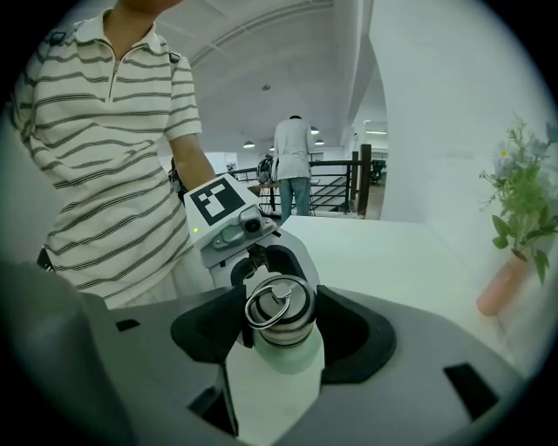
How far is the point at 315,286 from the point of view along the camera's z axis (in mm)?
121

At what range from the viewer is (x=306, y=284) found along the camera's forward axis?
9.3 cm

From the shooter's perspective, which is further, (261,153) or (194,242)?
(261,153)

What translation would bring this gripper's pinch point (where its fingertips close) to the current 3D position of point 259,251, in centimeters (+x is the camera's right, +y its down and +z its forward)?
(-1.8, -1.8, 5.1)

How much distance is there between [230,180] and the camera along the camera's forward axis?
0.152 meters

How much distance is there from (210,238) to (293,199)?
1557 millimetres

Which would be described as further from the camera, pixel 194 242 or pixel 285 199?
pixel 285 199

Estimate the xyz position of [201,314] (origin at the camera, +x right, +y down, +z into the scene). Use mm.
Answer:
(-38, 45, 50)

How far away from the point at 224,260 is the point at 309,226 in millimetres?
394

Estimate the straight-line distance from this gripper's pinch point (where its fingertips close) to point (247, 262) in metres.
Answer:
0.046

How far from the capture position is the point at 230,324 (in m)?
0.069

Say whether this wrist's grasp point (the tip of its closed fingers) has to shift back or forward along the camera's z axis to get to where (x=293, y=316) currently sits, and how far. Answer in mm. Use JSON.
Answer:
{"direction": "back", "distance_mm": 32}

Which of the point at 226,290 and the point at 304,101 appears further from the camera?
the point at 304,101

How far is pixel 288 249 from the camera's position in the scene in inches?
5.84

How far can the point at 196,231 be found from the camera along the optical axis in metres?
0.120

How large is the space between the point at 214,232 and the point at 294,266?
0.093 m

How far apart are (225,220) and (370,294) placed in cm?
27.9

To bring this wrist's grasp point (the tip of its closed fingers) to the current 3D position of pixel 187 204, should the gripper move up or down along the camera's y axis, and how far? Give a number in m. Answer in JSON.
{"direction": "up", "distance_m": 0.074}

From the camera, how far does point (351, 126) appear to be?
10.006 ft

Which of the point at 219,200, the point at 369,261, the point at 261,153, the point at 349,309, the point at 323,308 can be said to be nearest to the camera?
the point at 349,309

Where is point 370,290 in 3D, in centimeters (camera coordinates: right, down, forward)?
(17.8, 13.3, 21.1)

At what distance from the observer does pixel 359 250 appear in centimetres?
32.3

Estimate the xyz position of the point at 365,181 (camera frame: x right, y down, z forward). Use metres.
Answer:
(1.352, -0.654, 1.813)

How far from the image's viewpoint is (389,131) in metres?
0.657

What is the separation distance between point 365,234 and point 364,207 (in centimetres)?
202.5

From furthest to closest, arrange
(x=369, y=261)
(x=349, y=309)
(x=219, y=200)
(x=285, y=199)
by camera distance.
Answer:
(x=285, y=199) > (x=369, y=261) > (x=219, y=200) > (x=349, y=309)

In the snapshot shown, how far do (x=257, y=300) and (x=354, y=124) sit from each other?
4666 millimetres
